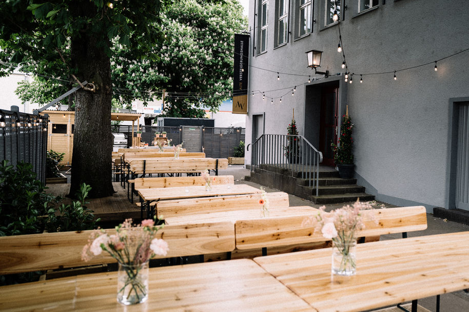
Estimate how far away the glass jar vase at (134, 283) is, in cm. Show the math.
Edges: (132, 265), (132, 304)
Real size: about 16.5 cm
Apparent size = 304 - 265 = 39 px
Focal length: about 370 px
Distance = focal length * real size / apparent size = 370 * 16.5 / 39 = 156.5 cm
